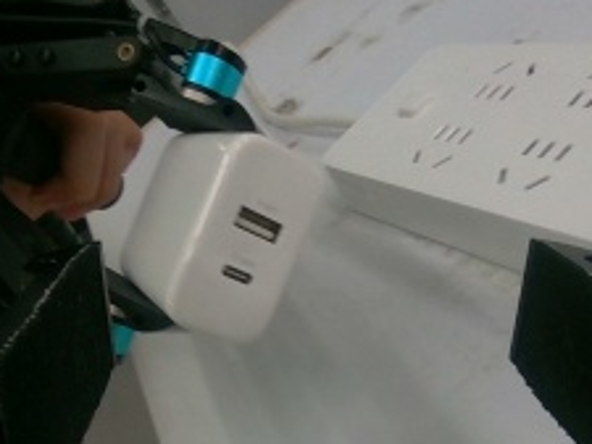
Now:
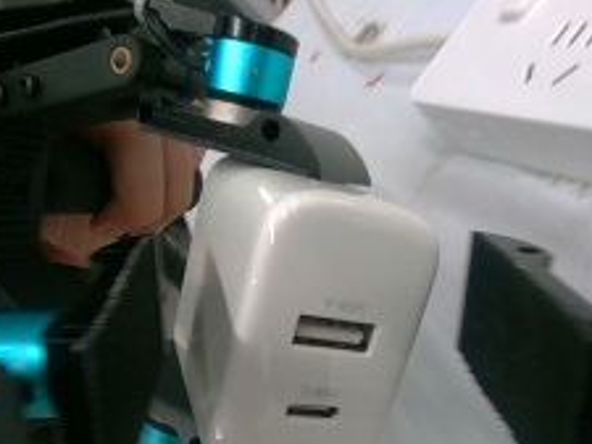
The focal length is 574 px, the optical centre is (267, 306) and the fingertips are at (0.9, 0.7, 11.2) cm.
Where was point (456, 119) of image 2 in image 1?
[357, 184]
